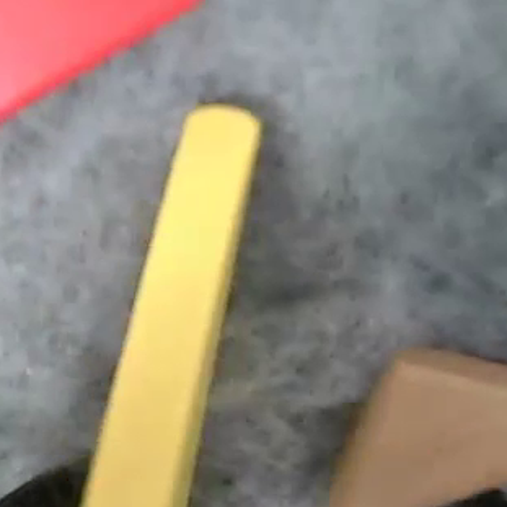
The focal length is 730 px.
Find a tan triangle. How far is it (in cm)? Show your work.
Pixel: (473, 439)
Opposite edges: (446, 350), (493, 488)
Size in pixels = √((493 - 446)² + (488 - 350)²) = 146 px
Actual size ≈ 2.0 cm
Depth = focal length × actual size / size in pixels = 730 × 2.0 / 146 = 10.0 cm
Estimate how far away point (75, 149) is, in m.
0.09
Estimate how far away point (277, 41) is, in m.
0.08
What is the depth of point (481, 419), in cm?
9.5
